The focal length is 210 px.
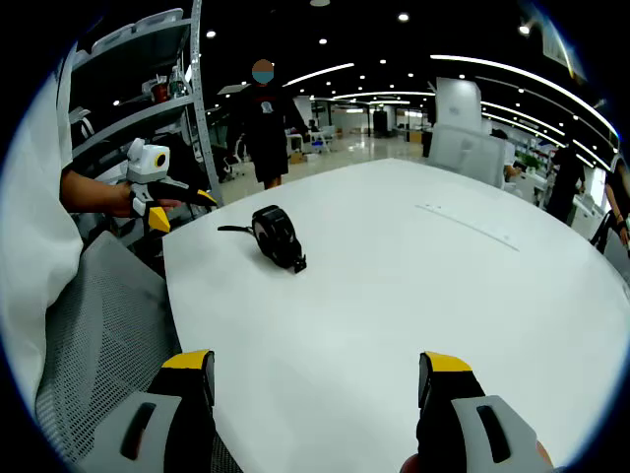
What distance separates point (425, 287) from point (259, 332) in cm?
22.3

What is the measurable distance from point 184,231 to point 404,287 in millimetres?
588

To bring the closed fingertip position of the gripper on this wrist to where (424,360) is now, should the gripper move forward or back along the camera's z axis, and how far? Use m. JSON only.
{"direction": "back", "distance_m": 0.034}

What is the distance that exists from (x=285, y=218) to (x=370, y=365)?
23.8cm

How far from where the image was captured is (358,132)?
5.052 m

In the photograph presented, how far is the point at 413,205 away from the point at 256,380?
495 millimetres

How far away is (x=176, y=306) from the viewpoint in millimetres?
277

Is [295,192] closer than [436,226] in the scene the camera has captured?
No

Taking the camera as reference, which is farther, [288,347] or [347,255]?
[347,255]

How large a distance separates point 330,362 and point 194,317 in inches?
8.16

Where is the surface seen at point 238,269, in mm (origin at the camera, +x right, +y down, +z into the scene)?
(-139, 36, 346)

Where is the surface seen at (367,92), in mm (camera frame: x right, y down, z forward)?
(1414, -4488, 4606)

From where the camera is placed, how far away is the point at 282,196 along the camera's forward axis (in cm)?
63.9

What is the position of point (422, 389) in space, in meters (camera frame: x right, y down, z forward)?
(0.052, 0.070, 0.077)

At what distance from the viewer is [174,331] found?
26.2 cm

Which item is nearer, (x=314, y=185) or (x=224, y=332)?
(x=224, y=332)

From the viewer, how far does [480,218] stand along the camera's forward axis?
1.292 ft

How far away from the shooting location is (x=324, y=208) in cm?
51.5

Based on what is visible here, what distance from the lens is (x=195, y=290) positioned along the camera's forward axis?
12.17 inches

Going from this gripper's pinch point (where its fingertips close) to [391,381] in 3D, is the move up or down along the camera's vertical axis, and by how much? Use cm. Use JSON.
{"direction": "down", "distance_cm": 6.4}

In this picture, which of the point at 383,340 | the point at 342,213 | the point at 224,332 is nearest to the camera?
the point at 383,340

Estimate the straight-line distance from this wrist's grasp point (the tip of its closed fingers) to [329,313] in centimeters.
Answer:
12.2

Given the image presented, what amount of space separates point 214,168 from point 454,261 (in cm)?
114.9

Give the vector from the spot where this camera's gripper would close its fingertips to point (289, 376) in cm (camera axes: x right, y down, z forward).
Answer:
(-3.2, 6.4, 5.2)

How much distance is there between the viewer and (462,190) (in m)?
0.549

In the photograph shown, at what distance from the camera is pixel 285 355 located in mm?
199

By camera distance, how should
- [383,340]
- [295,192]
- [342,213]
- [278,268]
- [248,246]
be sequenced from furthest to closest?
1. [295,192]
2. [342,213]
3. [248,246]
4. [278,268]
5. [383,340]
